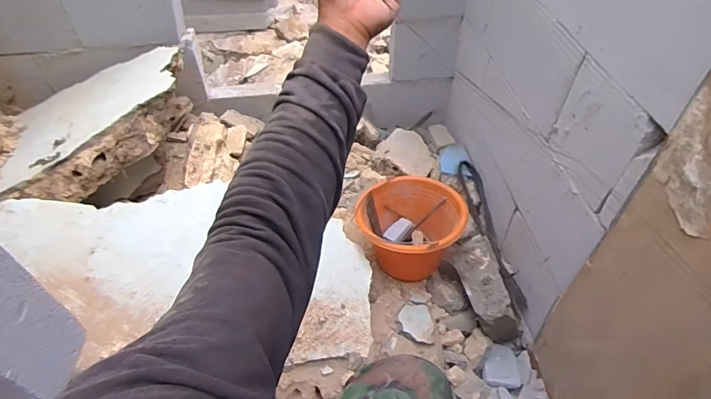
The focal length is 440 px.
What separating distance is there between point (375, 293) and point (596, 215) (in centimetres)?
52.2

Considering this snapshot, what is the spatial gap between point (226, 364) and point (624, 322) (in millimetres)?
668

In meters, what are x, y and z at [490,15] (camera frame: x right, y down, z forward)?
(0.343, -0.471, 1.159)

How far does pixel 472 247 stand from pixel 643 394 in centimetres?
45.5

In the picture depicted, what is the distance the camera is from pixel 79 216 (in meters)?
0.835

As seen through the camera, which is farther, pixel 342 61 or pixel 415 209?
pixel 415 209

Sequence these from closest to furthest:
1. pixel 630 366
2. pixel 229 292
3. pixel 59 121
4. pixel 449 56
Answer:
pixel 229 292 → pixel 630 366 → pixel 59 121 → pixel 449 56

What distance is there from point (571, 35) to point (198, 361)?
2.732 ft

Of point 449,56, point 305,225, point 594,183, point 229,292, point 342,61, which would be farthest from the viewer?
point 449,56

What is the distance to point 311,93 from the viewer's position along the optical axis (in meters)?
0.465

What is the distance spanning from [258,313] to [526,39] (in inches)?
35.43

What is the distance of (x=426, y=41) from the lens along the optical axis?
141.1 cm

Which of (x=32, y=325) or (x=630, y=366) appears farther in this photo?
(x=630, y=366)

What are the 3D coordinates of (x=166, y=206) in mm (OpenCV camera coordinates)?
(-416, 16, 938)

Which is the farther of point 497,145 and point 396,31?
point 396,31

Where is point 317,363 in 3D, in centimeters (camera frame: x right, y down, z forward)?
(-7.6, 32.7, 86.0)

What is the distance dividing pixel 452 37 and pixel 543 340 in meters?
0.928

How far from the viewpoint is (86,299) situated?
0.783 m

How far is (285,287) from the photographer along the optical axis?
377mm

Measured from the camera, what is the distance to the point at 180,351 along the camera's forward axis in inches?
10.48

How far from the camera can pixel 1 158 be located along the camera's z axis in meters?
0.958

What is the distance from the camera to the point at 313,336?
0.879 m

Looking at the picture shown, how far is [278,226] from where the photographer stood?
0.409 m
